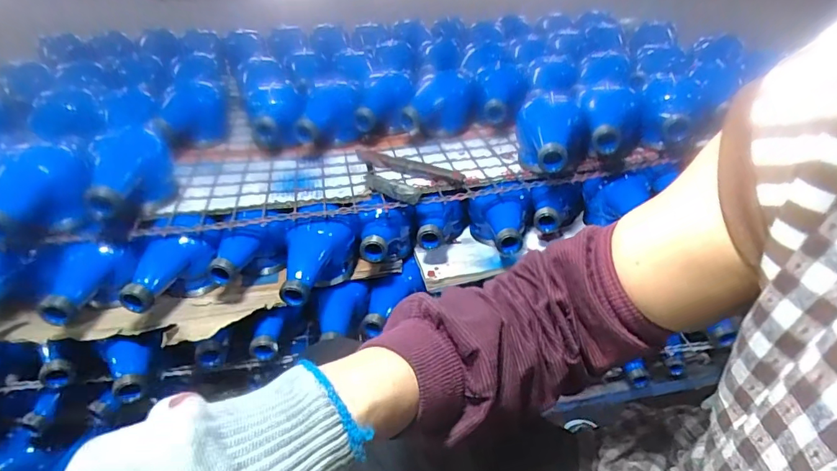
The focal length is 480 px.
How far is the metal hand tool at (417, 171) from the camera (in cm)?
62.5
